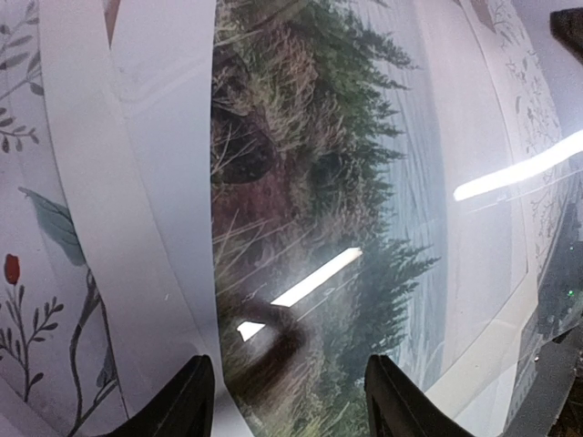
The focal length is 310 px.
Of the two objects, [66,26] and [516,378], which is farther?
[516,378]

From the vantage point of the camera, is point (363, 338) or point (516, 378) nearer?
point (363, 338)

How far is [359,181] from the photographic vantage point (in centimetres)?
12.8

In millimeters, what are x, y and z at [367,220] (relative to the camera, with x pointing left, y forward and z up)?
(-34, 129, -3)

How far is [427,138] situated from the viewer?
0.152 meters

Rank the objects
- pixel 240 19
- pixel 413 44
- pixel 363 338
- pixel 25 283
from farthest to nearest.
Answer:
pixel 413 44
pixel 363 338
pixel 240 19
pixel 25 283

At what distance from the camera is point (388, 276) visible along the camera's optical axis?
135 mm

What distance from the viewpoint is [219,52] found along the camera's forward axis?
102 mm

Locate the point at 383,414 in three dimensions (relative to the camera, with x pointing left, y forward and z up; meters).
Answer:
(-0.028, 0.074, -0.058)

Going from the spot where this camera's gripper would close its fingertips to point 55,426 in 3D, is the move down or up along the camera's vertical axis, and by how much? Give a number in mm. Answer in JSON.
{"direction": "down", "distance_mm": 24}

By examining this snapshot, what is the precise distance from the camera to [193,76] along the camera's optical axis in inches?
3.85

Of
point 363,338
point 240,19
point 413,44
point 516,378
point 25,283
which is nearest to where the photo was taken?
point 25,283

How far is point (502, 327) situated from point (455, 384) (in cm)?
7.0

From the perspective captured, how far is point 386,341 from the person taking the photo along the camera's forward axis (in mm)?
134

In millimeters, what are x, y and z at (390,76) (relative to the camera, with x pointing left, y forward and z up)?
(-51, 141, 70)

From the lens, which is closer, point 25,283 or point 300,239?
point 25,283

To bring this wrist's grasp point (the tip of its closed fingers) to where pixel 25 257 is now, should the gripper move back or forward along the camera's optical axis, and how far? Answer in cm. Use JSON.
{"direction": "back", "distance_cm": 2.1}

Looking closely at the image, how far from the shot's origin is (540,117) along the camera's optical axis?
10.40 inches

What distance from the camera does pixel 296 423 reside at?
0.112m

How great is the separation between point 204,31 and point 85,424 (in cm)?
15.0

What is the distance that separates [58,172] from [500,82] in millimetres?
306

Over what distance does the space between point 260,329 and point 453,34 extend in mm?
226

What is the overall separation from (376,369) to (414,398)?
0.83 inches

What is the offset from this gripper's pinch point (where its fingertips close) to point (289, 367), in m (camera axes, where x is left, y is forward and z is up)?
(0.000, 0.018, -0.008)

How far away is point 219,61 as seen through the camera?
0.102 m

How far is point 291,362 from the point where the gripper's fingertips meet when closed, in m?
0.019

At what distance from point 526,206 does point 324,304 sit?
22.6 cm
